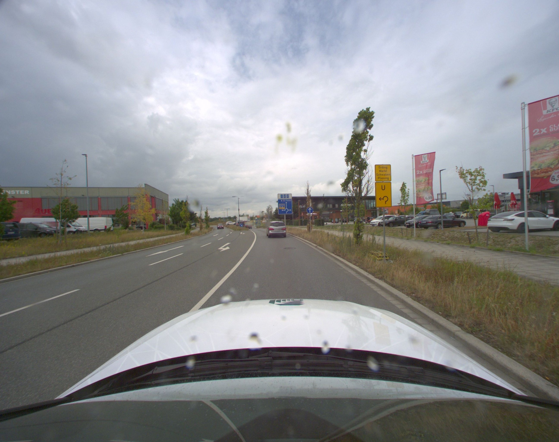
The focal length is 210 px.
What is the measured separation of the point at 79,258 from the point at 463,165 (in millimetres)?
22105

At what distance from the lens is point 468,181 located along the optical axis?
1334cm

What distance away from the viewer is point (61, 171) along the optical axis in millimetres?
16411

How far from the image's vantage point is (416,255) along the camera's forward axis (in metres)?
7.33

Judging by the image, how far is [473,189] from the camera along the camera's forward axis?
1329 centimetres

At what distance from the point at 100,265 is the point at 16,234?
21.0m

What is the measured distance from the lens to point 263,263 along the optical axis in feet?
24.7

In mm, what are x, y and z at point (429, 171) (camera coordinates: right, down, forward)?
(11494, -3726, 16518)

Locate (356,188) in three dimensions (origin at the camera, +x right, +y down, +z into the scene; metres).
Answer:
(3.41, -1.45, 9.76)

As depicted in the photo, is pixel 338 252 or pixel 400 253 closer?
pixel 400 253

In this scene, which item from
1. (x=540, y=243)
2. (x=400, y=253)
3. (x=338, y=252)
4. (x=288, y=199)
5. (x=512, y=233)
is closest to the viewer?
(x=400, y=253)

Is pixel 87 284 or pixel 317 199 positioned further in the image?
pixel 317 199

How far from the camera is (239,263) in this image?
7841mm

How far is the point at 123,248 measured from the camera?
13.3m

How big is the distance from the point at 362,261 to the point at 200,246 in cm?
1164

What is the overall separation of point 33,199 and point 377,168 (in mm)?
78065

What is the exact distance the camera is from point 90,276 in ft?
22.3

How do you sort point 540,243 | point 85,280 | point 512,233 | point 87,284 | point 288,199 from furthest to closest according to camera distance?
point 288,199 > point 512,233 > point 540,243 > point 85,280 > point 87,284

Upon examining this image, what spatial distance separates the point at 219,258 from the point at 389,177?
24.2 ft

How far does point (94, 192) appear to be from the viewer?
54661 millimetres

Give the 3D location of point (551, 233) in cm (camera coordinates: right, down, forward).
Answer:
(1810, 90, 1410)

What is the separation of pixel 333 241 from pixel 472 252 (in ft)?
17.1

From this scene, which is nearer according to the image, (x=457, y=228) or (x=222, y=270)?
(x=222, y=270)
